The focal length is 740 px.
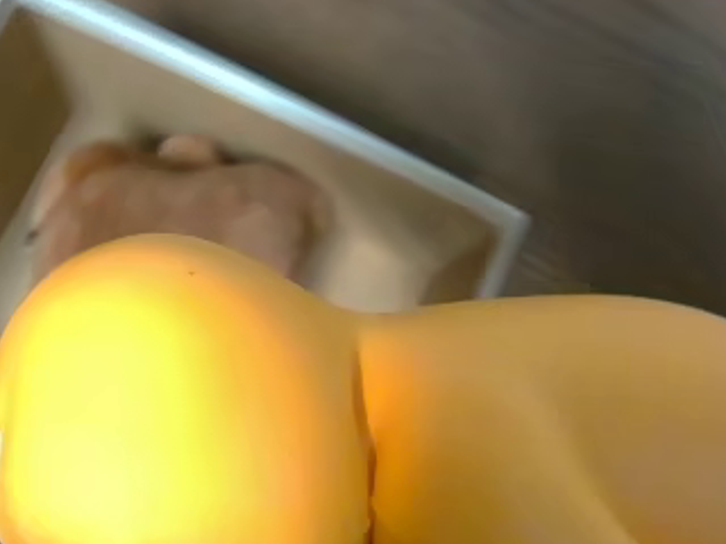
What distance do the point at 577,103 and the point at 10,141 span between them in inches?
10.26

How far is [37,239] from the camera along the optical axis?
0.240 meters

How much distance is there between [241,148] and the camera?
11.25 inches

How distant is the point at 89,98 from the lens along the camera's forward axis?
1.004 ft

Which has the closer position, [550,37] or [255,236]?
[255,236]

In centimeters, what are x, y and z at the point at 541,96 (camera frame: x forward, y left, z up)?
(37.3, -8.3, 8.3)

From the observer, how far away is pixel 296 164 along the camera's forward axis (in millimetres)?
277

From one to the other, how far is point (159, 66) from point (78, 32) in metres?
0.030

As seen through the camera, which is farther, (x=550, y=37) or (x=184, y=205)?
(x=550, y=37)

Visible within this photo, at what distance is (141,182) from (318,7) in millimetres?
159

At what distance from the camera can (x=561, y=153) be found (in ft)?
1.211

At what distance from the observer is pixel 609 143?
375 millimetres

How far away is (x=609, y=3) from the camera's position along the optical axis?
39.1cm

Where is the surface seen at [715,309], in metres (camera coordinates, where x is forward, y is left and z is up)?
(0.368, -0.163, -0.018)

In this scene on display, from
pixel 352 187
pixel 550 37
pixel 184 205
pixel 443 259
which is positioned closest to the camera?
pixel 184 205

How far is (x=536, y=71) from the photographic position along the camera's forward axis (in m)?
0.375

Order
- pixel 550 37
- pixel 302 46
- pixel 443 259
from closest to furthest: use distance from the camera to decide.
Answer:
pixel 443 259
pixel 302 46
pixel 550 37

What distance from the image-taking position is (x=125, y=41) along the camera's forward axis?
0.241 meters

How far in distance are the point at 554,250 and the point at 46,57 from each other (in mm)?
236

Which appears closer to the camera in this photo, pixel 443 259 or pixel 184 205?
pixel 184 205

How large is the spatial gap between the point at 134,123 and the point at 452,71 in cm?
15.3

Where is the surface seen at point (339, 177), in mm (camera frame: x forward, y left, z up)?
(273, 10, 34)

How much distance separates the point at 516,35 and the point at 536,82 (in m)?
0.026
